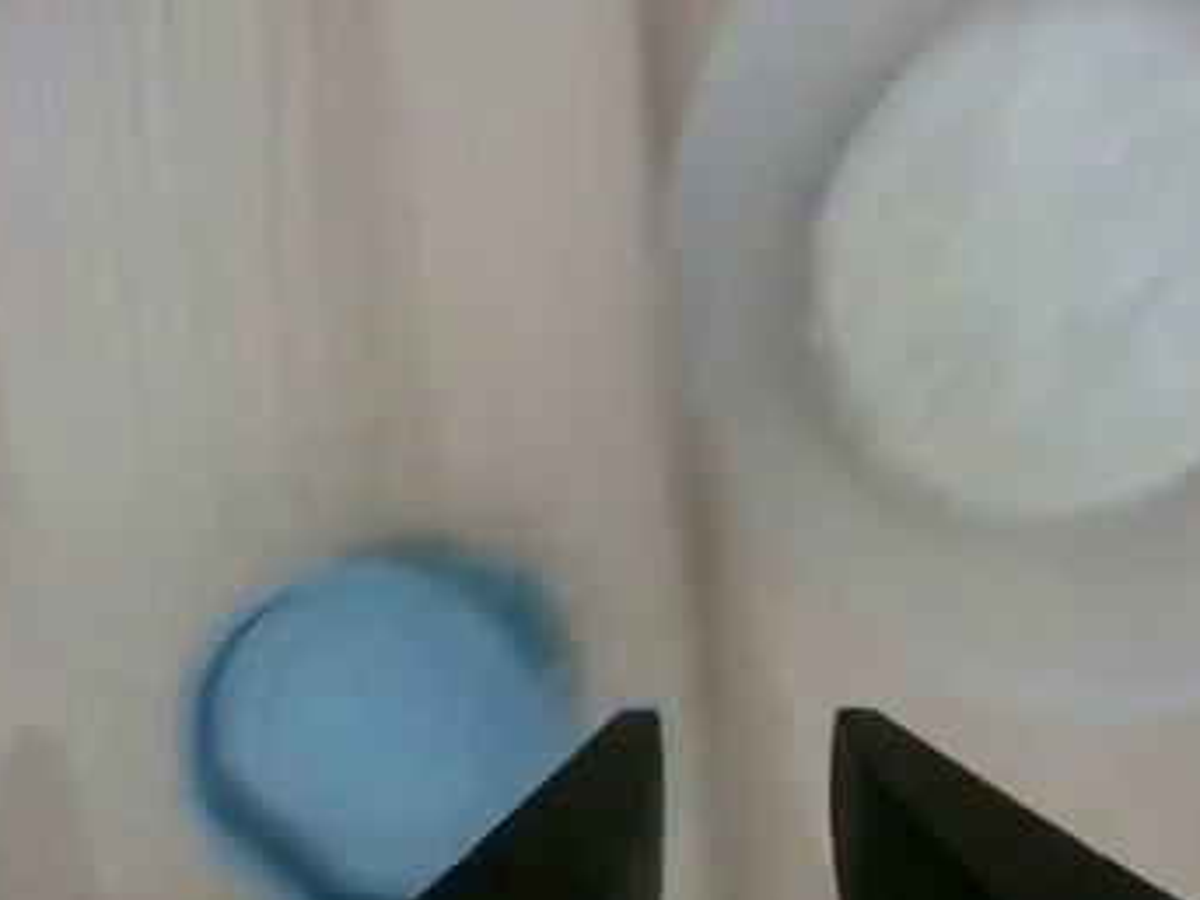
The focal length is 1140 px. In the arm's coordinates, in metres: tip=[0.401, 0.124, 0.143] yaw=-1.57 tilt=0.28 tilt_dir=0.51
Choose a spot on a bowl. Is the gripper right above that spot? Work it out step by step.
Bowl: at (1142, 611)
Going straight down, the gripper lands at: (773, 578)
Gap right in the image ≈ 0.078 m
Gap up in the image ≈ -0.006 m
Image right, in the arm's axes = (cos(yaw), sin(yaw)) = (cos(-1.57), sin(-1.57)) = (0.001, -1.000)
Image up, in the arm's axes = (-sin(yaw), cos(yaw)) = (1.000, 0.001)
Move = gap right * image right + gap up * image up = 0.078 * (0.001, -1.000) + (-0.006) * (1.000, 0.001) = (-0.006, -0.078) m
New position = tip + move = (0.401, 0.124) + (-0.006, -0.078) = (0.395, 0.046) m
Distance to move = sqrt((-0.006)^2 + (-0.078)^2) = 0.078 m
Lined up (within 0.02 m)? 0.078 >= 0.02, so no
